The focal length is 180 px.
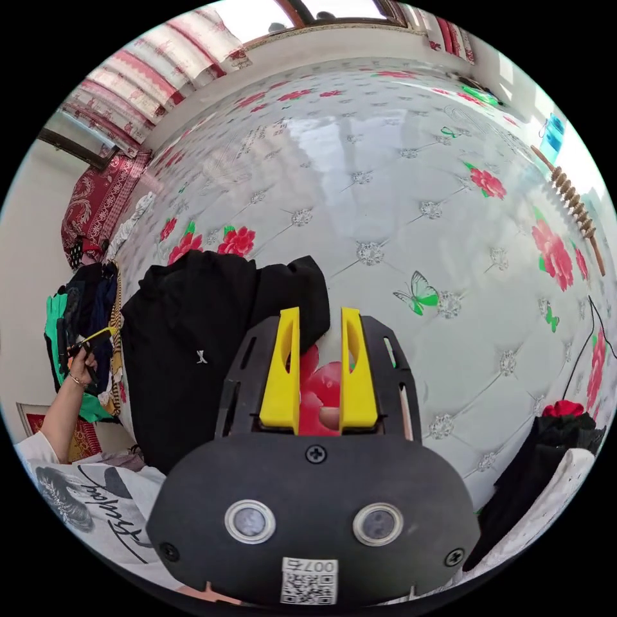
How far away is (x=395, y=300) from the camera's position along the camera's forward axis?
21.2 centimetres

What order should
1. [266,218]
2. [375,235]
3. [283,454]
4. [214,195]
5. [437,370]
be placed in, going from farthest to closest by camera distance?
[214,195], [266,218], [375,235], [437,370], [283,454]

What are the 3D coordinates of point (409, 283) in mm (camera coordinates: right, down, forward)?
(129, -43, 209)

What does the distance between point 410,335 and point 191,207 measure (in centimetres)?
60.1

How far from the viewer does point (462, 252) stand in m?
0.190

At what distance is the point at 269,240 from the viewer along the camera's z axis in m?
0.286

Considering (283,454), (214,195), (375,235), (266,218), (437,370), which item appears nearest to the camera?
(283,454)

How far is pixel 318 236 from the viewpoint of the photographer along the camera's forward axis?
0.848 feet

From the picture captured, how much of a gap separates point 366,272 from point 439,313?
110 mm

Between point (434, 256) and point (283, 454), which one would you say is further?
point (434, 256)

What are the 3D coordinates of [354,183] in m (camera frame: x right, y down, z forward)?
(0.078, -0.227, 0.255)

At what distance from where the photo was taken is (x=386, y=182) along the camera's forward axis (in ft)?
0.781

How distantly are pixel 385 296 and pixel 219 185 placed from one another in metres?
0.493

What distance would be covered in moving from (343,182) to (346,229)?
107 millimetres

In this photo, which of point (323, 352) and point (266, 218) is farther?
point (266, 218)

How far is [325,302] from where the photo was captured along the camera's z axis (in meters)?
0.229

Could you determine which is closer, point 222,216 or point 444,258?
point 444,258

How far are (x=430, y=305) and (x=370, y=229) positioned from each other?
0.134m

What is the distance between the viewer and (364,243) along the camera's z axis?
23.6cm

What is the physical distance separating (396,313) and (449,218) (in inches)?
7.03

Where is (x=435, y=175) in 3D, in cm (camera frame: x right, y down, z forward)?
(22.4, -24.8, 21.3)

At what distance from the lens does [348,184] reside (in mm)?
258

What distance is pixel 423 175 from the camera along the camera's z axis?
0.721 ft
